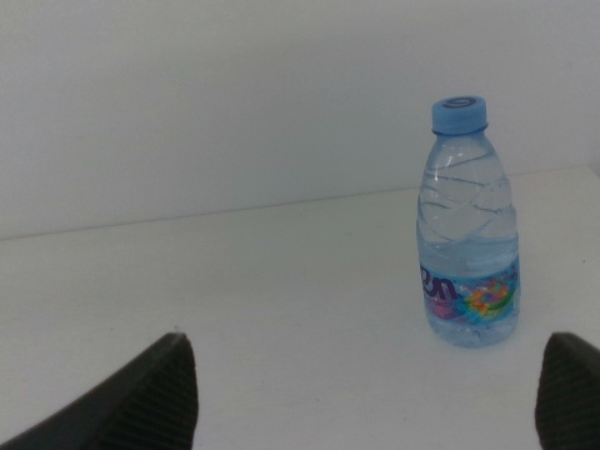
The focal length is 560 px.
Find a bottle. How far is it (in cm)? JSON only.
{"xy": [466, 210], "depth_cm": 32.8}
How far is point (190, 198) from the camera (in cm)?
65.2
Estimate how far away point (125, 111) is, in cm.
60.7
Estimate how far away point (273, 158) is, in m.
0.62
